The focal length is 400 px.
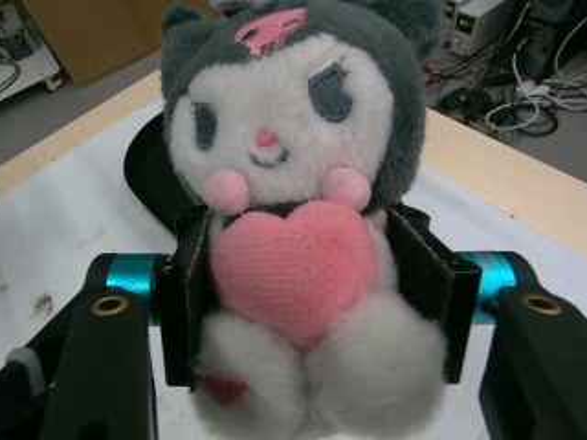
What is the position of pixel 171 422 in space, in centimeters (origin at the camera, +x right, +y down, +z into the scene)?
(-8.4, 13.9, 26.6)

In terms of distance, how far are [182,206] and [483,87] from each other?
1.29 m

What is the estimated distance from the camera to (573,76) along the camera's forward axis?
133.5 cm

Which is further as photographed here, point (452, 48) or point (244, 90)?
point (452, 48)

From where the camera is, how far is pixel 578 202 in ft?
1.18

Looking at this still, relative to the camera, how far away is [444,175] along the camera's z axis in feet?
1.28

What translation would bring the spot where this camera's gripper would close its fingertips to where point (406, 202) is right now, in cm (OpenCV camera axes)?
(9.8, -2.1, 24.1)

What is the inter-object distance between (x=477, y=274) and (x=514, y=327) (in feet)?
0.04

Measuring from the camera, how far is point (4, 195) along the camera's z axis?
42.2 centimetres

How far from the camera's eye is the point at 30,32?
176.0cm

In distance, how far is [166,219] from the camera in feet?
1.22

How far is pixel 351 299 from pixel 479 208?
0.30 meters

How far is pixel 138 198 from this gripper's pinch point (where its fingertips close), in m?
0.29

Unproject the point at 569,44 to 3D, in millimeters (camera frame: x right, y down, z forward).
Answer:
(843, -539, 1302)

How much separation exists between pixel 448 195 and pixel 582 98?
1236mm

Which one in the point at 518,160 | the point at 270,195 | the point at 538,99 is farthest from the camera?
the point at 538,99

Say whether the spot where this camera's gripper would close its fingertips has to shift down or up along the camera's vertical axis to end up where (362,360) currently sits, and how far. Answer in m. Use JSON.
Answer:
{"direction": "down", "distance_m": 0.018}

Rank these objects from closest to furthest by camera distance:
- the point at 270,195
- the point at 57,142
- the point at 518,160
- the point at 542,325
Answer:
the point at 542,325 → the point at 270,195 → the point at 518,160 → the point at 57,142

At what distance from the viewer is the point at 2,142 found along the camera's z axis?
1.54m

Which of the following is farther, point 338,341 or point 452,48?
point 452,48

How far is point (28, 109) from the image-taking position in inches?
65.16

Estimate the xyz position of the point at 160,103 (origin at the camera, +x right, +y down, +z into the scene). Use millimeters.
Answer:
(-166, -145, 482)

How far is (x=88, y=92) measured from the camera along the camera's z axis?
1.67 metres

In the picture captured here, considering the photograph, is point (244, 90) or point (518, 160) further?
point (518, 160)

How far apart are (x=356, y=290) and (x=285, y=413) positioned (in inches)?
1.04

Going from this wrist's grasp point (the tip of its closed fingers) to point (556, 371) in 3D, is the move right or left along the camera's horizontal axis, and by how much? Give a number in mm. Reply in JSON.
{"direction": "right", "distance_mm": 37}

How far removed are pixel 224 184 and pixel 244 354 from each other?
0.04 m
